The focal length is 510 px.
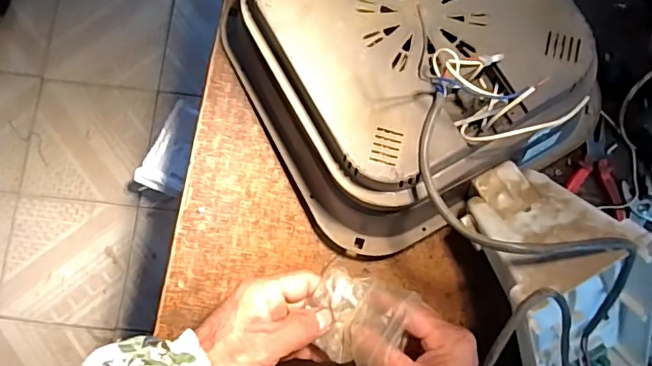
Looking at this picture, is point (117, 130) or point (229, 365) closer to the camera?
point (229, 365)

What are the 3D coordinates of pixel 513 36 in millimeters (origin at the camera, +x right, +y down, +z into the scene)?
(150, -117, 386)

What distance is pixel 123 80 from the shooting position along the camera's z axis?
1.32 m

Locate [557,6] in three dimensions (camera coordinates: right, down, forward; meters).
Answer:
(0.187, -0.143, 0.384)

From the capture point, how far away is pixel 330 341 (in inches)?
16.24

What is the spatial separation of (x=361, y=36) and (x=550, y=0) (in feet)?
0.51

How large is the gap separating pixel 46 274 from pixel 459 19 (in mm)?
1237

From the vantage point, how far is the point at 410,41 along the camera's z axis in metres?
0.40

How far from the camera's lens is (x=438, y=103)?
37.9 cm

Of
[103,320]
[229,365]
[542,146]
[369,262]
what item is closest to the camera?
[229,365]

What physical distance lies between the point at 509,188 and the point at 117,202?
1102 millimetres

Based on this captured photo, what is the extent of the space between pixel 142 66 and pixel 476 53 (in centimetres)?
111.6

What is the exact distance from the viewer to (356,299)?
1.326 feet

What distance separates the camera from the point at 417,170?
0.38 meters

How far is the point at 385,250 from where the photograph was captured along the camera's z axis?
495 millimetres

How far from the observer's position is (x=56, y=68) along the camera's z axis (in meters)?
1.30

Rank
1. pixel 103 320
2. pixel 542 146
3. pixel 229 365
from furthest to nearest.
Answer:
1. pixel 103 320
2. pixel 542 146
3. pixel 229 365

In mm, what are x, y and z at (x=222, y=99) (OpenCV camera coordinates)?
(-104, -86, 532)

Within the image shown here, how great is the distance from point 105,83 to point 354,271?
1.03 metres

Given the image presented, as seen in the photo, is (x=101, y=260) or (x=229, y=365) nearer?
(x=229, y=365)

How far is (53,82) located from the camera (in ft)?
4.29

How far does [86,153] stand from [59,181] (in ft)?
0.29
